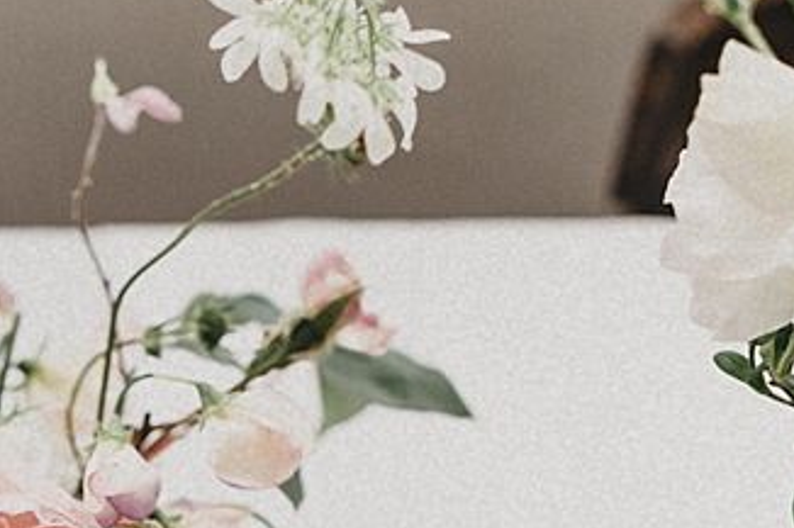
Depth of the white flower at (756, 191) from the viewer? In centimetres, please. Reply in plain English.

The range from the camera to the white flower at (756, 191) is 73.5 centimeters.

